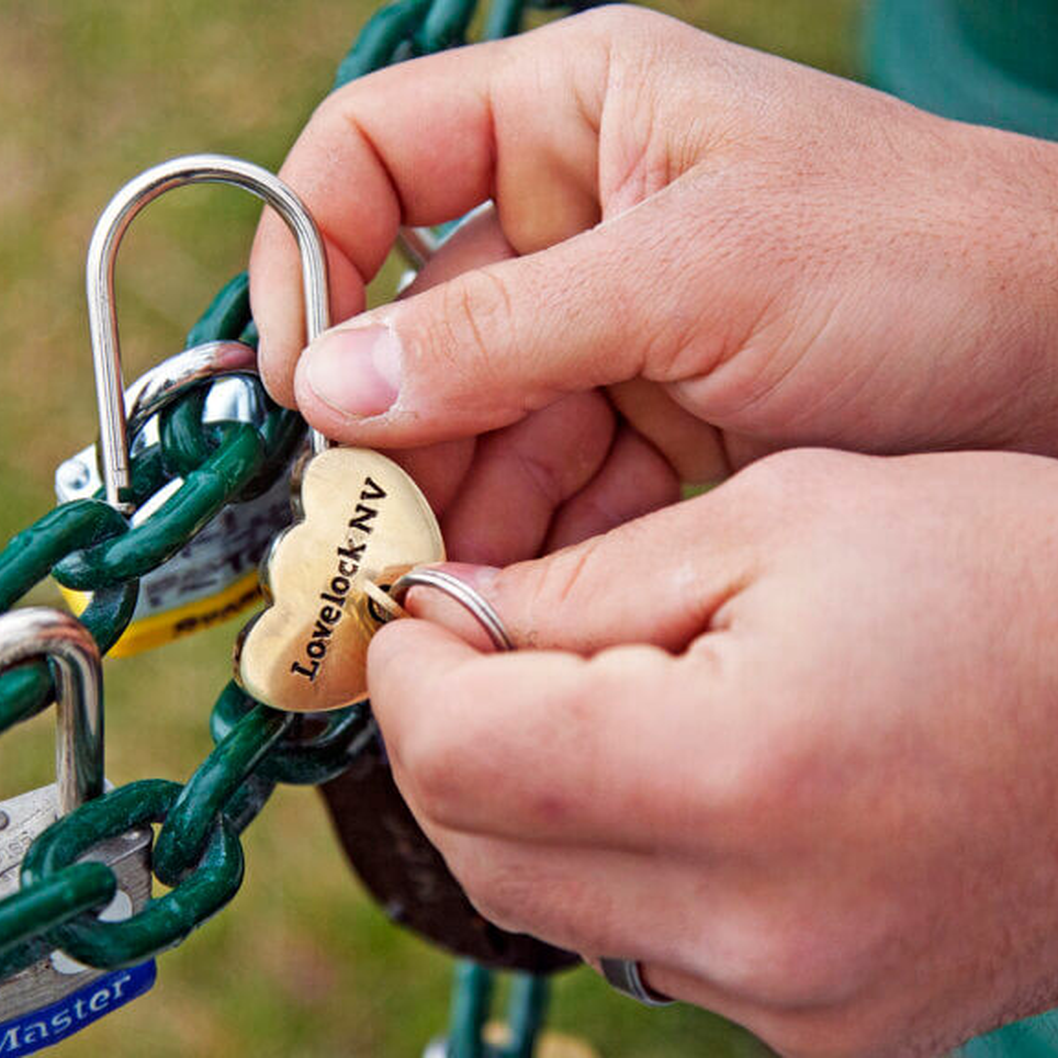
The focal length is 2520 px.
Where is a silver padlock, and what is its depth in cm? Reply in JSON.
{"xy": [8, 834], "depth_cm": 39.2}
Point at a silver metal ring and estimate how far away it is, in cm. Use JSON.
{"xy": [460, 597], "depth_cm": 39.8}
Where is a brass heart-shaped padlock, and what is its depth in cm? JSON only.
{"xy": [331, 579], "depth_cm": 41.3}
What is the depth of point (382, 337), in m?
0.418
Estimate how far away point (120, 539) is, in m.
0.392
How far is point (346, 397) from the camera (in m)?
0.416
